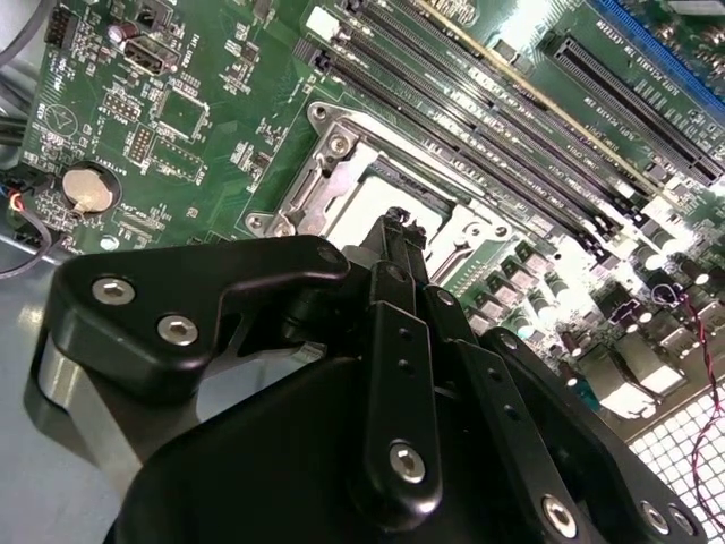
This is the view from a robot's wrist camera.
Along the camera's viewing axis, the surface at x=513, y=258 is 20.9 centimeters out.
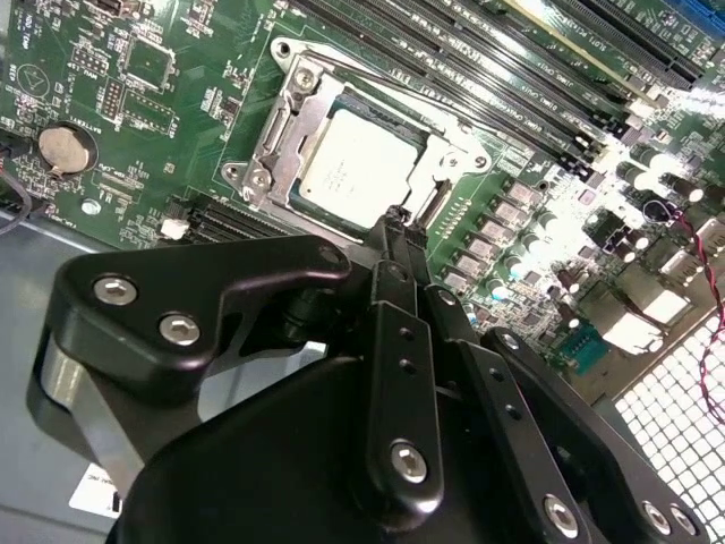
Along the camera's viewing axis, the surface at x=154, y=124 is 18.8 centimeters out.
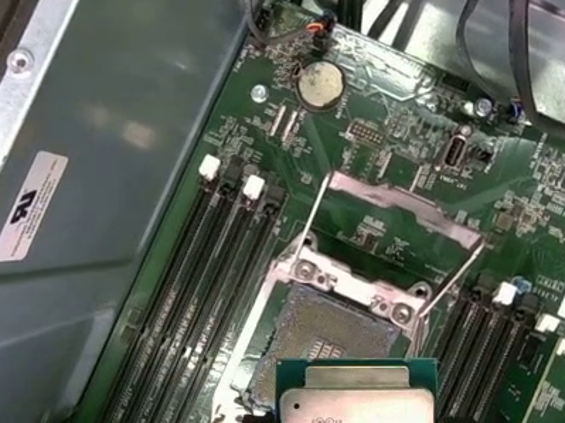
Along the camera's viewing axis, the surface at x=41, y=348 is 20.1 centimeters out.
